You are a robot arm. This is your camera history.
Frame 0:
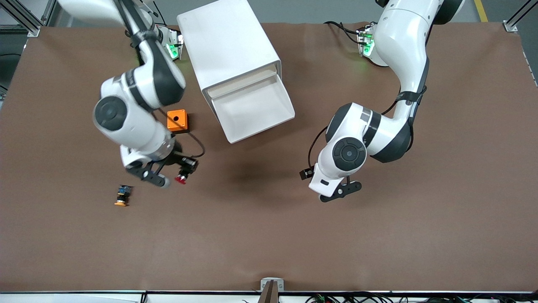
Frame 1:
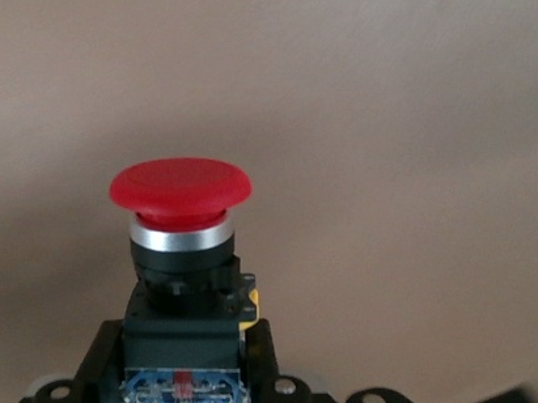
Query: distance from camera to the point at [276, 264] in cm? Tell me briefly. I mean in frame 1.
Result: The point at [276, 264] sits 38.8 centimetres from the camera.
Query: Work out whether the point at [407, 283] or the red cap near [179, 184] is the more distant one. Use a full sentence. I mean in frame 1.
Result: Between the point at [407, 283] and the red cap near [179, 184], the more distant from the lens is the point at [407, 283].
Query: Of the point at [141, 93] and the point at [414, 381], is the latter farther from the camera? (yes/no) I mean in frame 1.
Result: Yes.
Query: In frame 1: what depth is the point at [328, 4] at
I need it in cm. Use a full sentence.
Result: The point at [328, 4] has a depth from the camera of 34.0 centimetres.
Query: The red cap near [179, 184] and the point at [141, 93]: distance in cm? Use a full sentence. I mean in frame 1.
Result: Measured in 3D, the distance from the red cap near [179, 184] to the point at [141, 93] is 23.7 centimetres.
